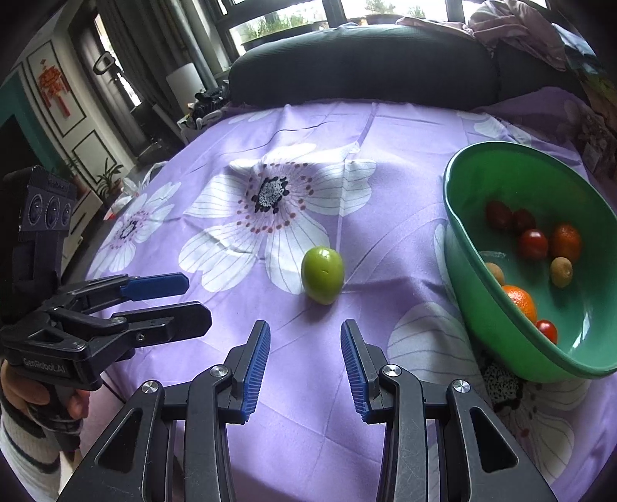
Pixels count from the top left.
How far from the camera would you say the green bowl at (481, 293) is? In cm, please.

around 9.3 cm

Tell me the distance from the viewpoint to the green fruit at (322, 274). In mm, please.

around 168 mm

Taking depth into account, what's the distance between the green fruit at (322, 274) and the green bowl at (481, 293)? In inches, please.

around 4.2 in

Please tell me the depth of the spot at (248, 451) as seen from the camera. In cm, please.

around 10.4 cm

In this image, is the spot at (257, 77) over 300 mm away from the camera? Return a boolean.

true

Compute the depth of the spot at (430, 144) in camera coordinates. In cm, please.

around 27.5 cm

